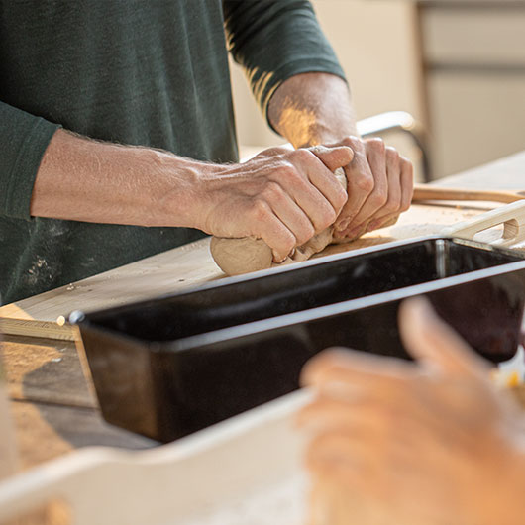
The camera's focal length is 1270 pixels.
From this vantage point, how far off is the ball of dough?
96.9 centimeters.
